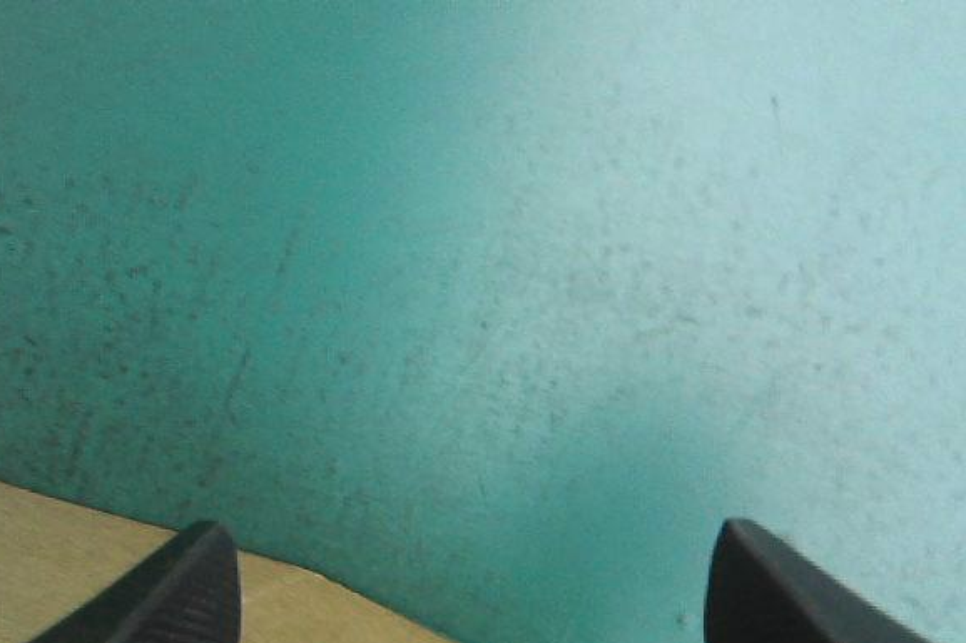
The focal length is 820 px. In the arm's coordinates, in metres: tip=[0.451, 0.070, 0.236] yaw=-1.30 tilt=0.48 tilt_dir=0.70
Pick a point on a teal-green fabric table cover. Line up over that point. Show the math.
Teal-green fabric table cover: at (510, 251)
Spot straight below the gripper: (559, 495)
Error right in the image ≈ -0.018 m
Error up in the image ≈ 0.083 m
Image right, in the arm's axes = (cos(yaw), sin(yaw)) = (cos(-1.30), sin(-1.30)) = (0.267, -0.964)
Image up, in the arm's axes = (-sin(yaw), cos(yaw)) = (0.964, 0.267)
Move = error right × image right + error up × image up = -0.018 × (0.267, -0.964) + 0.083 × (0.964, 0.267) = (0.075, 0.040) m
Target = tip + move = (0.451, 0.070) + (0.075, 0.040) = (0.526, 0.110) m
Length of the move = √(0.075² + 0.040²) = 0.085 m
Already lined up (within 0.02 m)? 0.085 ≥ 0.02, so no
